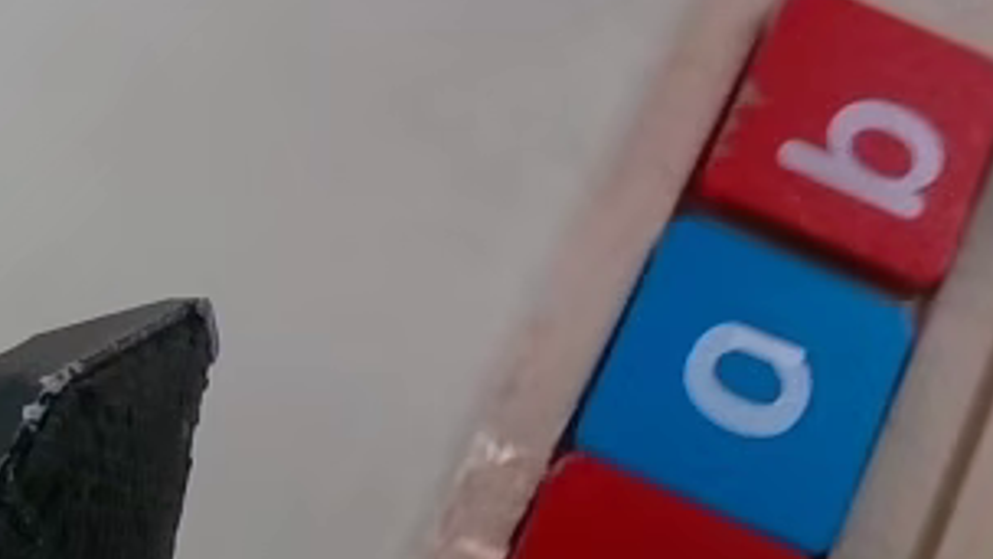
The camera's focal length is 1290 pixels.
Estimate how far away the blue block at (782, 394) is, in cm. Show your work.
Real span ≈ 3.1 cm
Edges: (621, 320), (873, 436)
Span in the image = √((873 - 621)² + (436 - 320)²) = 277 px
Depth = focal length · real span / span in the image = 1290 · 3.1 / 277 = 14.4 cm
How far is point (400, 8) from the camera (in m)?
0.165
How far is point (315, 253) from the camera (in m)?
0.155
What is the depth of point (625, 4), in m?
0.168
